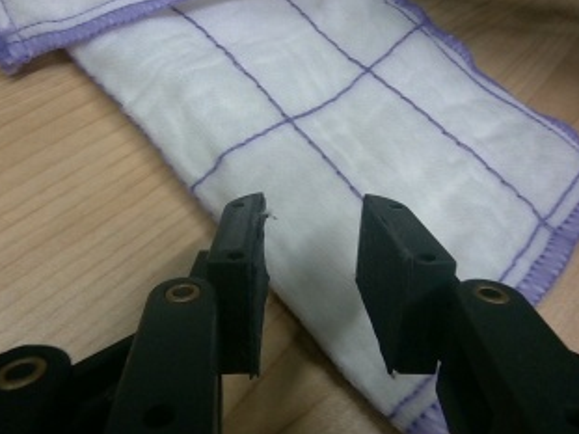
The depth of the spot at 384,403 is 10.7cm.
From where the picture was taken, the spot at 224,15 is about 16.3cm away.
In the real scene, the spot at 518,56 and the spot at 254,356 are separated by 19.0cm, point to point.
Behind the spot at 254,356, at a greater camera distance, sits the spot at 518,56, by 11.4cm.
Ranking the spot at 386,79 and the spot at 293,280 by depth, the farther comes out as the spot at 386,79.
The spot at 293,280 and the spot at 97,95 are 10.0cm apart.
The distance between the lens and the spot at 97,95 is 14.6cm.
